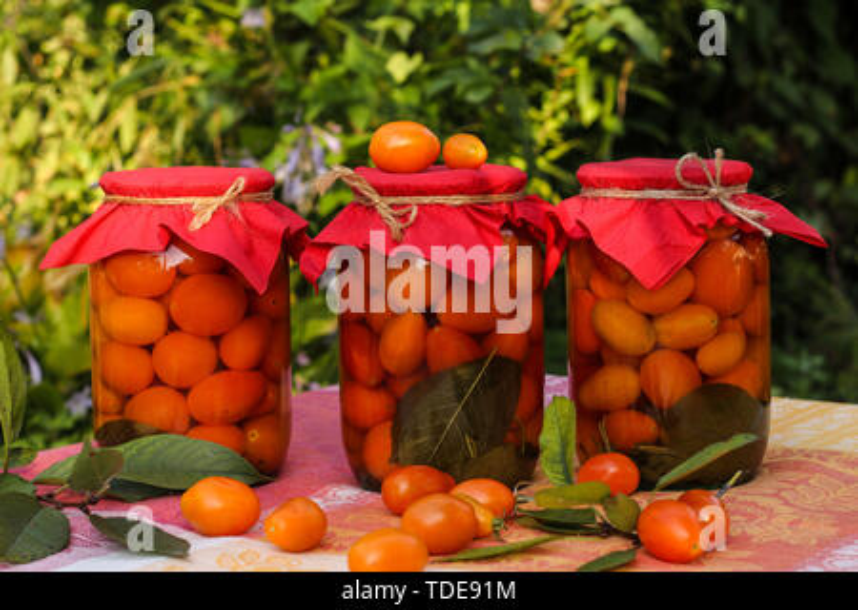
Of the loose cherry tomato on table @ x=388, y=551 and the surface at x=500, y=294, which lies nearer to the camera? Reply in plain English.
Of the loose cherry tomato on table @ x=388, y=551 and the surface at x=500, y=294, the camera is closer to the loose cherry tomato on table @ x=388, y=551.
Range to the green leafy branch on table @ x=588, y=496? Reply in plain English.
The depth at the green leafy branch on table @ x=588, y=496 is 78.5 centimeters.
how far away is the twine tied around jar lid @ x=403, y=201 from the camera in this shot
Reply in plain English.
The twine tied around jar lid @ x=403, y=201 appears at a camera distance of 85.5 centimeters.
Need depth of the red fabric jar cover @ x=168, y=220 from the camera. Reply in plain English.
Relative to the camera, the red fabric jar cover @ x=168, y=220 sits at a depth of 86.1 centimeters.
